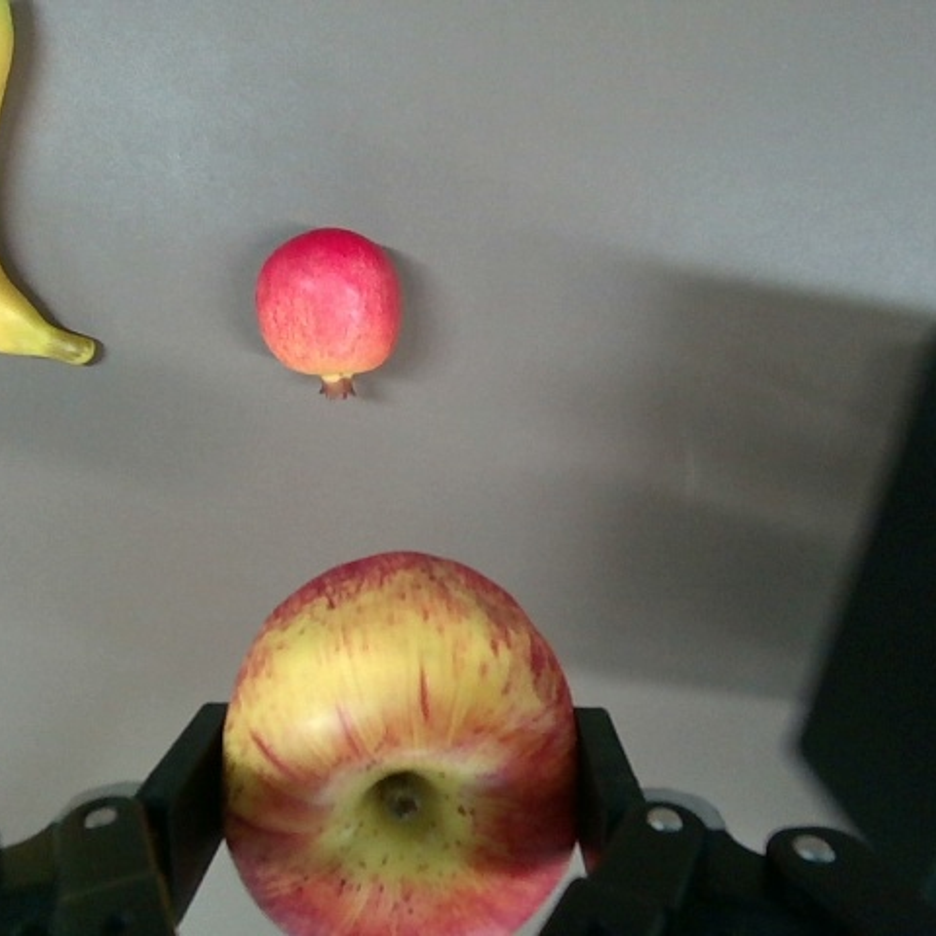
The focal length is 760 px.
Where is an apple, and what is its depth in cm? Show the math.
Pixel: (398, 730)
Opposite edges: (223, 743), (576, 743)
Size in the image = 576 - 223 = 353 px
Actual size ~ 6.2 cm
Distance = focal length * actual size / size in the image = 760 * 6.2 / 353 = 13.3 cm
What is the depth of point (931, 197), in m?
0.420
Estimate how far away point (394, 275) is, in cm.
39.6
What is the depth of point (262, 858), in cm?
12.7
